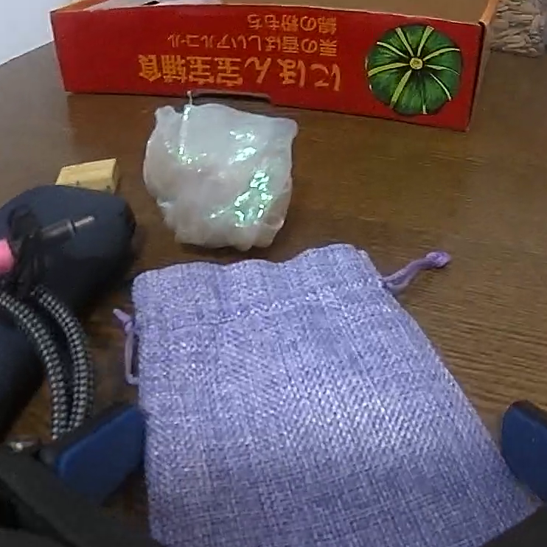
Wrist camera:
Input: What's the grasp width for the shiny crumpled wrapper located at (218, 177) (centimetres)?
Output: 6 centimetres
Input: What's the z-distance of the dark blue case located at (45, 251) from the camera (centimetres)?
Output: 15 centimetres
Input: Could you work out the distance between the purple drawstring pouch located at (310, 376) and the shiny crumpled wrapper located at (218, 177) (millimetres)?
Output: 79 millimetres
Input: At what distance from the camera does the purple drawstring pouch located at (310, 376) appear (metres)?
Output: 0.17 metres
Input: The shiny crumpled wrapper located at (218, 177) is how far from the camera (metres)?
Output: 0.19 metres
